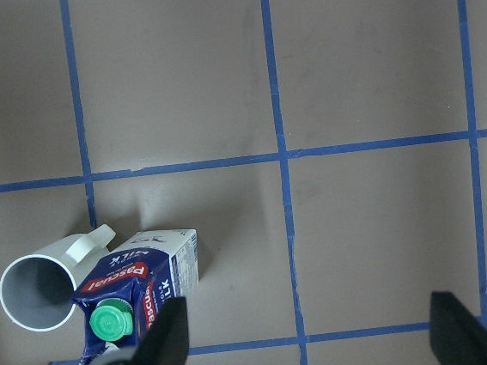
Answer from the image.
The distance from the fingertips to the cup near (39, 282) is 42.4 centimeters.
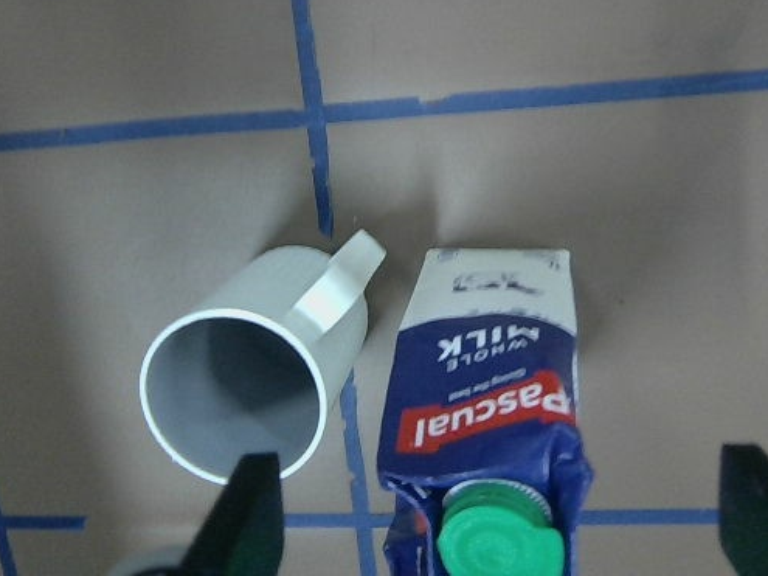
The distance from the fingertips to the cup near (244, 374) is 23.7 centimeters.
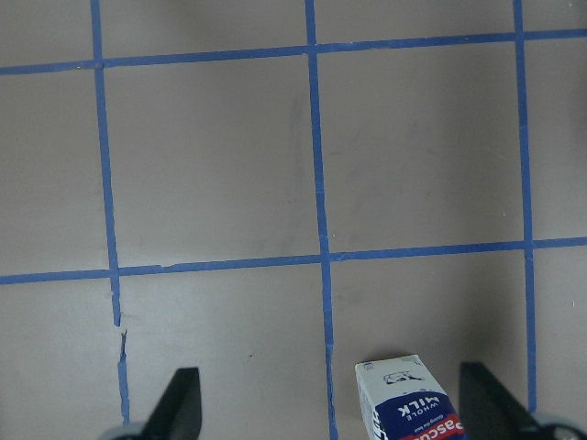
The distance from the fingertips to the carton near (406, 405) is 25.6 centimeters.
